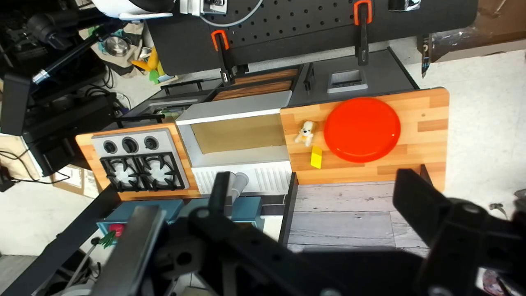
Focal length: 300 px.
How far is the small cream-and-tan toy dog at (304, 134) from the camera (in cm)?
81.8
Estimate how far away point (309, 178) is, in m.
0.86
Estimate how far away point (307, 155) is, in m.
0.83
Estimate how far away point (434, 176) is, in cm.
77.2
